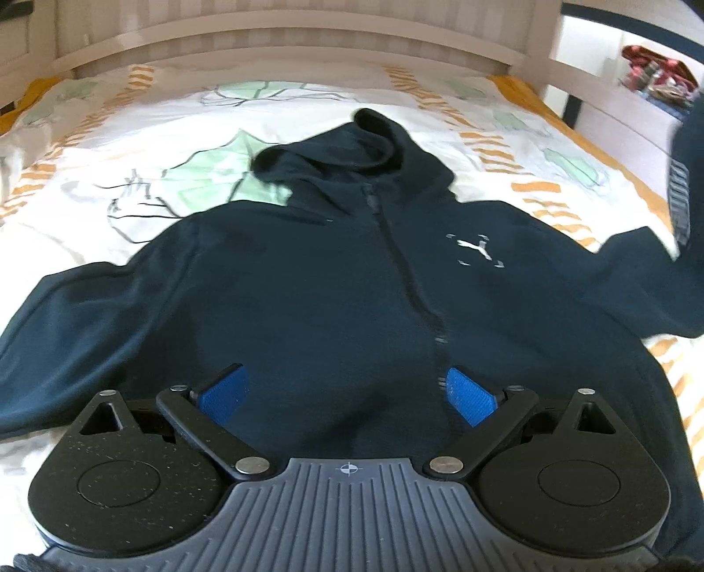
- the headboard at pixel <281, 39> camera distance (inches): 32.5
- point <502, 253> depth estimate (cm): 28.7
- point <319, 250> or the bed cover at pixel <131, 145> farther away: bed cover at pixel <131, 145>
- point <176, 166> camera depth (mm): 384
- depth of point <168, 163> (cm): 38.8
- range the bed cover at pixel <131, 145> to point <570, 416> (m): 0.611
